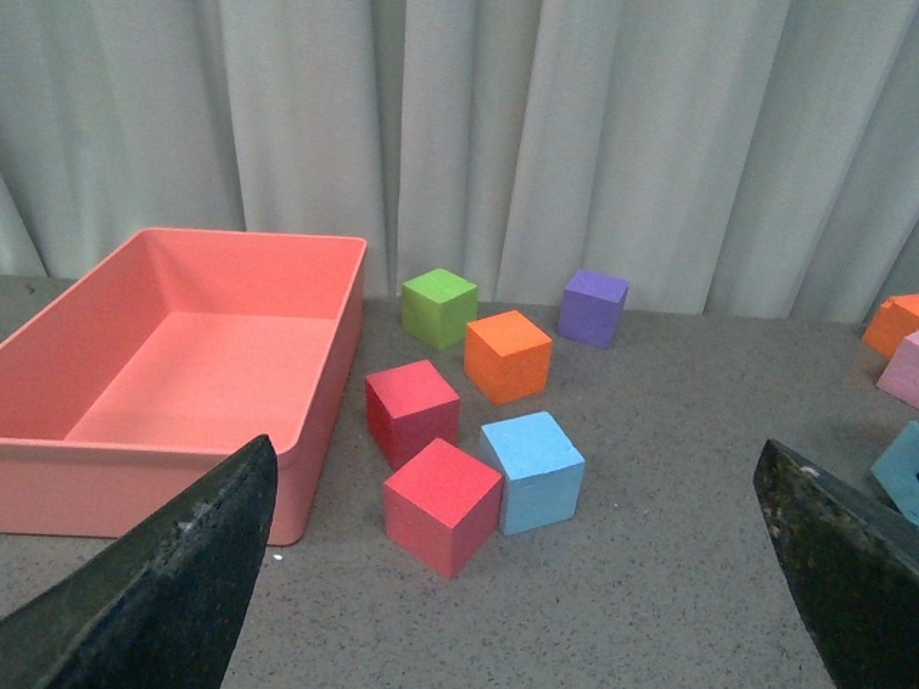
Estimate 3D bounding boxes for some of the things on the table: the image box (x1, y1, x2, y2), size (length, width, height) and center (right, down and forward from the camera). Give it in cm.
1. pink cube: [383, 439, 503, 578], [6.4, 5.9, 5.9], [-1.1, 12.0, 40.5] cm
2. blue cube: [480, 412, 584, 535], [6.1, 6.0, 6.2], [5.0, 10.2, 43.6] cm

